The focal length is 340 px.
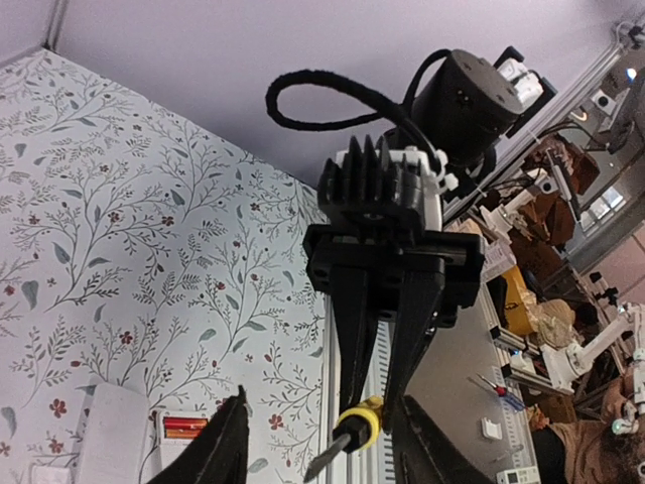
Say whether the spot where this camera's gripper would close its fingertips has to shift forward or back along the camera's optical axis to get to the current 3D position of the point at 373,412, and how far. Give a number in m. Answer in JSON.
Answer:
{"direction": "forward", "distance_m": 0.042}

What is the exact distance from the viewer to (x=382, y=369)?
1.590 feet

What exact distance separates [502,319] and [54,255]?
4.054ft

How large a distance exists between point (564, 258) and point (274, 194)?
421.9 centimetres

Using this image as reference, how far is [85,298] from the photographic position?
0.300 metres

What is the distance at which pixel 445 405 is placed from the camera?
51.0 centimetres

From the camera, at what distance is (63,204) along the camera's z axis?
0.344 meters

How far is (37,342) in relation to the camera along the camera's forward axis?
0.788ft

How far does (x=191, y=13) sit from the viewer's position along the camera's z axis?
52.3cm

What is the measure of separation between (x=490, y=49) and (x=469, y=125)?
535mm

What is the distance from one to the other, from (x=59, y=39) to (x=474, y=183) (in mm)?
850

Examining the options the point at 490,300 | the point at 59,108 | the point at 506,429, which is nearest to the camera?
the point at 59,108

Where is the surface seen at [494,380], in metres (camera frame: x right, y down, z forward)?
(0.384, 0.315, 0.646)

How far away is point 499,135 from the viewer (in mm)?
183

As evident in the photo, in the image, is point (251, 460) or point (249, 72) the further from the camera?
point (249, 72)

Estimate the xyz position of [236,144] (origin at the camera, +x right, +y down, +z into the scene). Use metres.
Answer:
(-0.178, -0.197, 0.701)

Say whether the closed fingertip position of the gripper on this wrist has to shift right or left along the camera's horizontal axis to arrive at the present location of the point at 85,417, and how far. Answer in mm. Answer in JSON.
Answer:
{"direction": "left", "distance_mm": 210}

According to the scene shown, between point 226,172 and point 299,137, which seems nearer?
point 226,172

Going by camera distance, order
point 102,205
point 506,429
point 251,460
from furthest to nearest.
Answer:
1. point 506,429
2. point 102,205
3. point 251,460

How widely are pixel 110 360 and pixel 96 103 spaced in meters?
0.448

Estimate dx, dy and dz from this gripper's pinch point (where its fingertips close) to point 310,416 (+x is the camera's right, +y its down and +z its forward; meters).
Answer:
(-0.011, 0.161, 0.277)

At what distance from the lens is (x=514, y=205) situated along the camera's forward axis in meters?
1.240

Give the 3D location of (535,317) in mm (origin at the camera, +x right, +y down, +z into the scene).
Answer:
(862, 318, 1166)

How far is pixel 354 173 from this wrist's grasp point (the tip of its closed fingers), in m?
0.075

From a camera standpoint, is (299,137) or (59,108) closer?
(59,108)

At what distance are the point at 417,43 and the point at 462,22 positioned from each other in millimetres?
99

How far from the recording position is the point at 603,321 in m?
2.376
